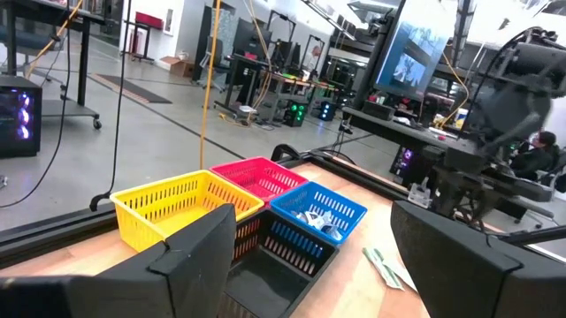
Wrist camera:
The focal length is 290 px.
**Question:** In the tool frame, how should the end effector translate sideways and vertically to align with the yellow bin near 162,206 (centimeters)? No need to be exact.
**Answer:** left: 17 cm / down: 12 cm

